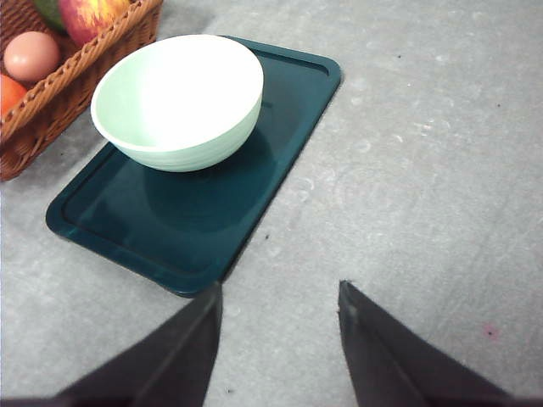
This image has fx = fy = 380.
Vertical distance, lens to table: 0.254 meters
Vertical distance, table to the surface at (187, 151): 0.057 meters
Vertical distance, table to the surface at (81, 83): 0.032 meters
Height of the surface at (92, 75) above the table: 0.031 meters
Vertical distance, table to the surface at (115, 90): 0.056 meters
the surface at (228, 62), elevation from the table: 0.051 meters
